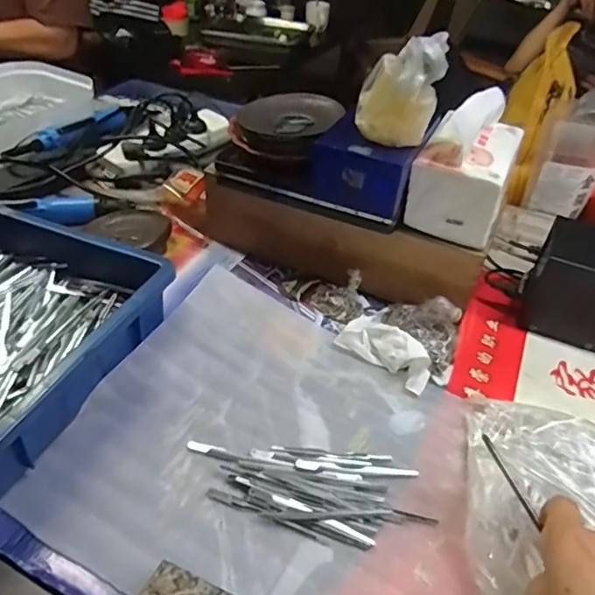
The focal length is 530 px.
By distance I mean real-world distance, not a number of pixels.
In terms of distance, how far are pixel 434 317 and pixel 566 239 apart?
7.28 inches

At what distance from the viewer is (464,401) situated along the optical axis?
51.9cm

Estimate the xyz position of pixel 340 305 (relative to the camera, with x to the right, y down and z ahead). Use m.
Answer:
(0.049, 0.009, 0.596)

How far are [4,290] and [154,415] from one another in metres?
0.232

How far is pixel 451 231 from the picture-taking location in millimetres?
544

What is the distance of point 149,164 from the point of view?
2.647 ft

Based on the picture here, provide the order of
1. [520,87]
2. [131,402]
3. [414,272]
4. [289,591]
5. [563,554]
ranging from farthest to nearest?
[520,87]
[414,272]
[131,402]
[289,591]
[563,554]

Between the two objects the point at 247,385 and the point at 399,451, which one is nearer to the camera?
the point at 399,451

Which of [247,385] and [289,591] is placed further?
[247,385]

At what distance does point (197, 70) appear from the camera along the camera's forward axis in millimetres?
1541

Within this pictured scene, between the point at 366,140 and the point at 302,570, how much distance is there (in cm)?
38.1

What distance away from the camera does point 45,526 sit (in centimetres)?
39.9

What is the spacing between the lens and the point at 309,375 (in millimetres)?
531

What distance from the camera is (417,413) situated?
50.2 cm

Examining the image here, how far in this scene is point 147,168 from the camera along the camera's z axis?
805 millimetres

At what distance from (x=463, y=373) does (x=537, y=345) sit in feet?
0.340

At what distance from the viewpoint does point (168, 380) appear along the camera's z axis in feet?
1.673

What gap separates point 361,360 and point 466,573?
221 mm

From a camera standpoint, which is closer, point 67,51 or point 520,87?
point 520,87

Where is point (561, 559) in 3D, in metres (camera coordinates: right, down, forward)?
(0.156, 0.155, 0.312)

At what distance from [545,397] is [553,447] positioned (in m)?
0.122

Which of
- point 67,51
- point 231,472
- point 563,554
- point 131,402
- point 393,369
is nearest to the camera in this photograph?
point 563,554

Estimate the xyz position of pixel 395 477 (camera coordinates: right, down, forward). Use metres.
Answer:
(0.084, 0.154, 0.450)
